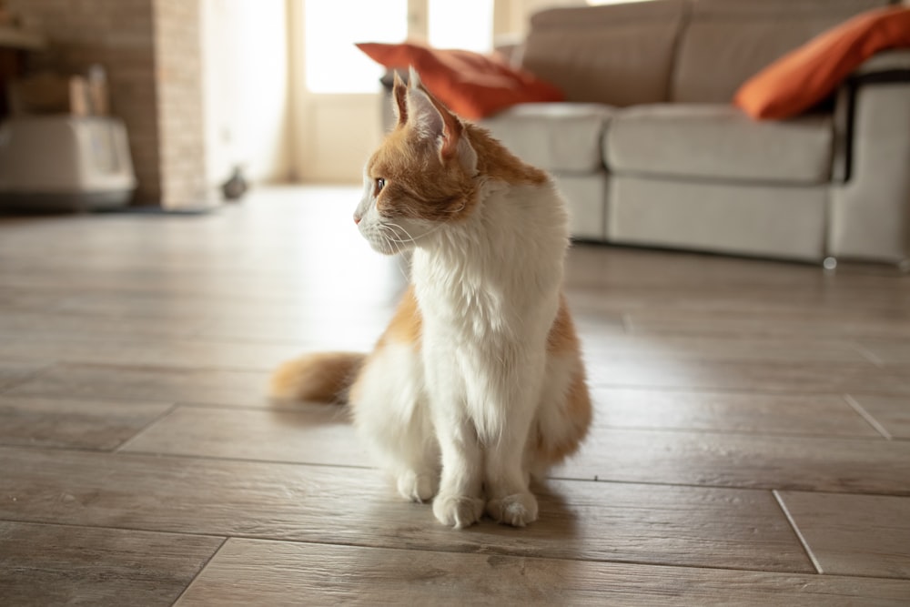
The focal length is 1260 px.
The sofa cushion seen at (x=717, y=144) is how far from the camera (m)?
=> 3.16 meters
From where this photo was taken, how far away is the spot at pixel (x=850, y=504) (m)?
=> 1.45 meters
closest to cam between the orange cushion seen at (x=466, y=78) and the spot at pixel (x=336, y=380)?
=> the spot at pixel (x=336, y=380)
